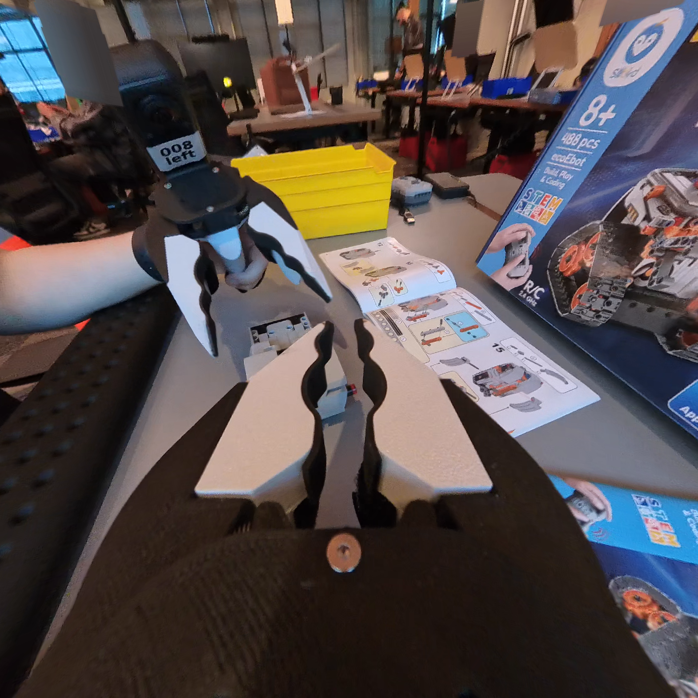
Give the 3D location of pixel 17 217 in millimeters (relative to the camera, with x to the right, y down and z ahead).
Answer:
(-1932, -767, 1705)

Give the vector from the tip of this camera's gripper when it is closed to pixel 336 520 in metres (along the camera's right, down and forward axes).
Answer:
(-0.006, 0.119, 0.027)

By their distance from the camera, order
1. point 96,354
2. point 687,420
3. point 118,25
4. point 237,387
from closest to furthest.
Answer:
1. point 237,387
2. point 687,420
3. point 96,354
4. point 118,25

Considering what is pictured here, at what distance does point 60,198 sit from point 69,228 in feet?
0.628

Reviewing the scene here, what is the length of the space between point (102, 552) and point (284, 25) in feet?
22.578

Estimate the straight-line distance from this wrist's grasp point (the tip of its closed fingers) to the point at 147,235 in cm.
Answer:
18.6

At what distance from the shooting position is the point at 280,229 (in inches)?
9.39

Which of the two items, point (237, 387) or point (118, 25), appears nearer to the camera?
point (237, 387)

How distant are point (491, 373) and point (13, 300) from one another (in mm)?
503

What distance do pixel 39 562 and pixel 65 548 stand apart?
12 millimetres

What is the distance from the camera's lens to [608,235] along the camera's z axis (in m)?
0.228

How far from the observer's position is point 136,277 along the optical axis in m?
0.331

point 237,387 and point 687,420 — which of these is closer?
point 237,387

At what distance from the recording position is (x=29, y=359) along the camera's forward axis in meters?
0.472

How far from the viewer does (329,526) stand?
183 millimetres

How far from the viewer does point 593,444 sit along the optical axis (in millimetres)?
202

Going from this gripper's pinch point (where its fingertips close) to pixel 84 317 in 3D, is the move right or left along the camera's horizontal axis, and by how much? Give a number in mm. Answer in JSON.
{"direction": "left", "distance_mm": 317}

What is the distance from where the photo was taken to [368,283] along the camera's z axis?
0.357 meters

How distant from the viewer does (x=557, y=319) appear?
258 mm

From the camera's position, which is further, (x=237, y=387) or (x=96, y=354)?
(x=96, y=354)

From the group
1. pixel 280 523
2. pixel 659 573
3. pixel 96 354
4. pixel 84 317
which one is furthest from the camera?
pixel 84 317

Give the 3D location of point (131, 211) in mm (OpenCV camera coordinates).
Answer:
(-2233, -1415, 3011)

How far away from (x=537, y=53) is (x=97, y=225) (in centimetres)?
388.5

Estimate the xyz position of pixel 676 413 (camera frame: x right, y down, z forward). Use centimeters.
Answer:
(20.8, 4.1, 18.6)

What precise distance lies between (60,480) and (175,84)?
25.8 centimetres

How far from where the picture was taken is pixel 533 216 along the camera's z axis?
0.947ft

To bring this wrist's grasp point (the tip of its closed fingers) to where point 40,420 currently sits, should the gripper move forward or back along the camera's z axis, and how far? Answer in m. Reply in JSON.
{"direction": "forward", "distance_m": 0.075}
